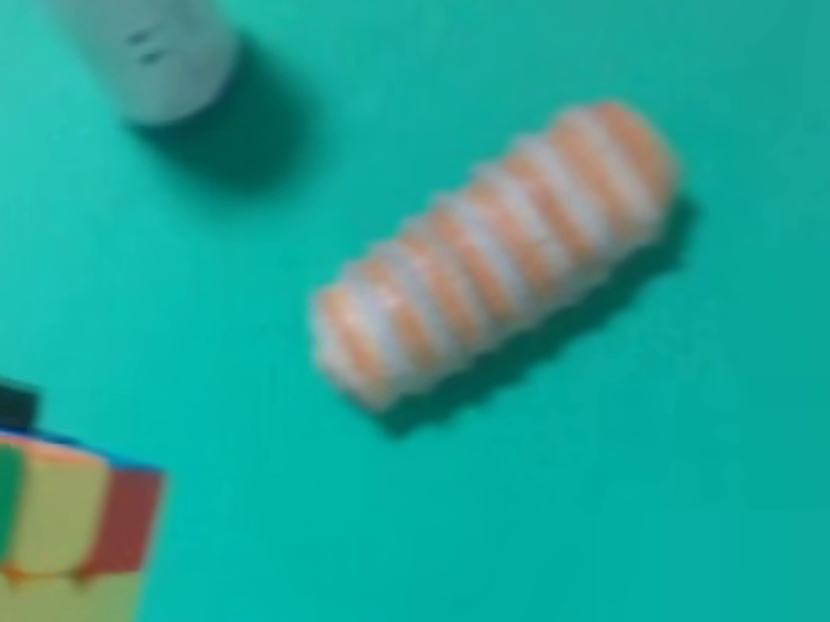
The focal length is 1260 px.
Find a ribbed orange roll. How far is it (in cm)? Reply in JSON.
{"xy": [505, 249], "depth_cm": 46.1}
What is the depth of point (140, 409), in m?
0.519
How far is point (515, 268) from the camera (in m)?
0.462
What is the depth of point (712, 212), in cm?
49.0
